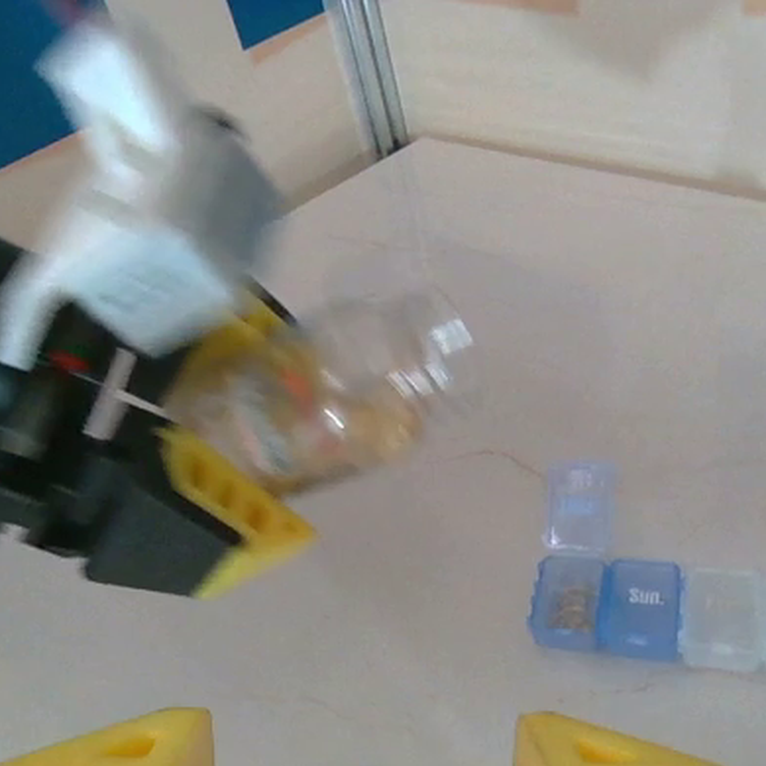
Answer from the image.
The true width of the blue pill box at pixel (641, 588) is 28mm.
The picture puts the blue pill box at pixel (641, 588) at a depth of 306mm.
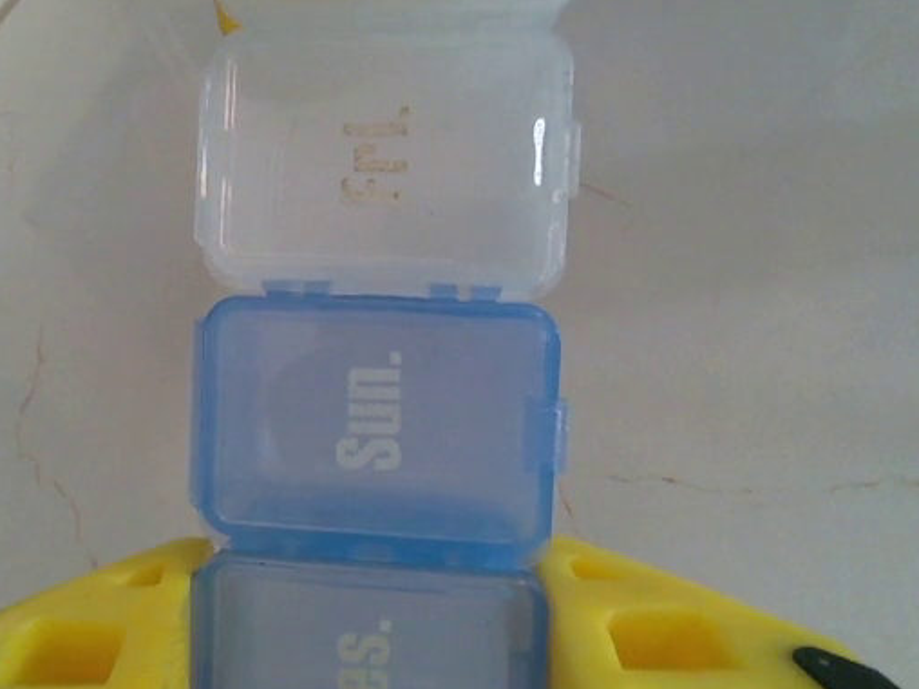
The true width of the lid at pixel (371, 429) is 28mm.
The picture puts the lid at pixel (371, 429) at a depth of 76mm.
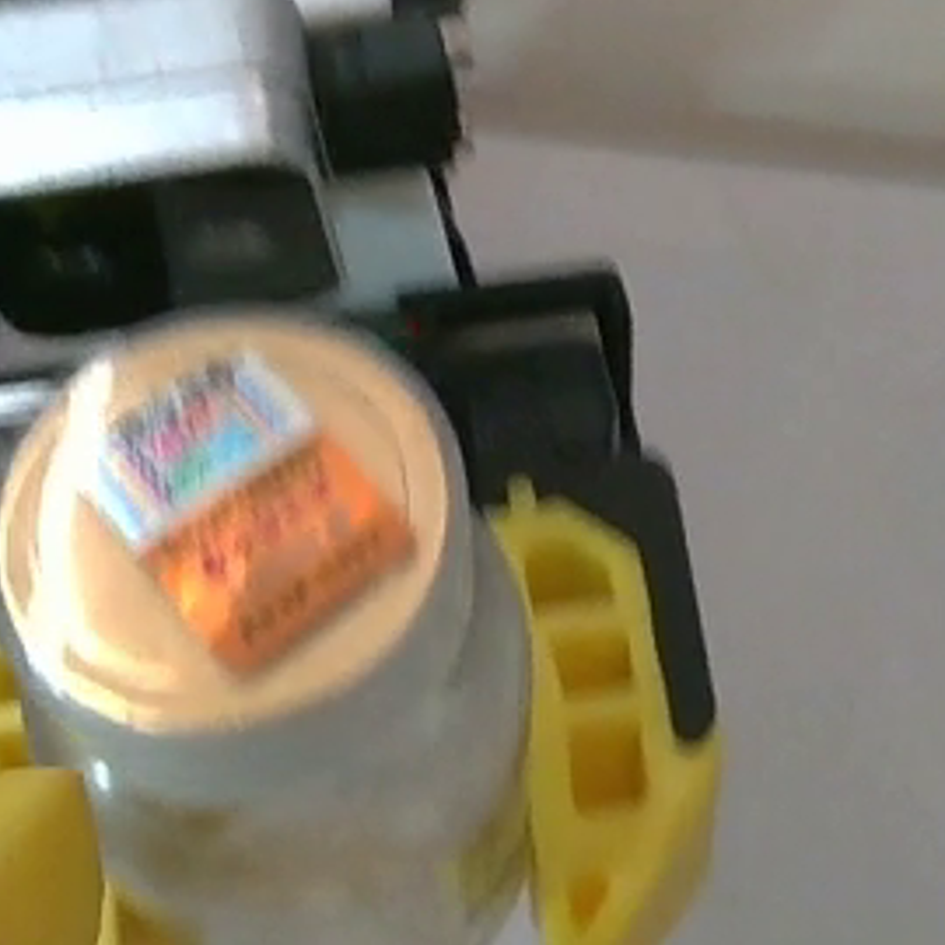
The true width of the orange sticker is 17mm.
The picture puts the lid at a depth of 106mm.
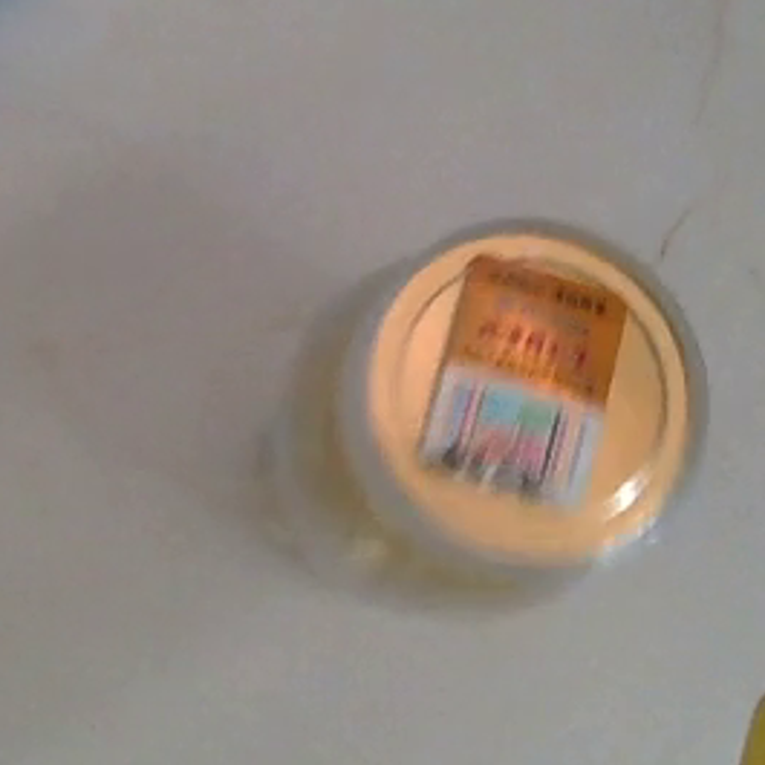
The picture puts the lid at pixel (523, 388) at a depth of 124mm.
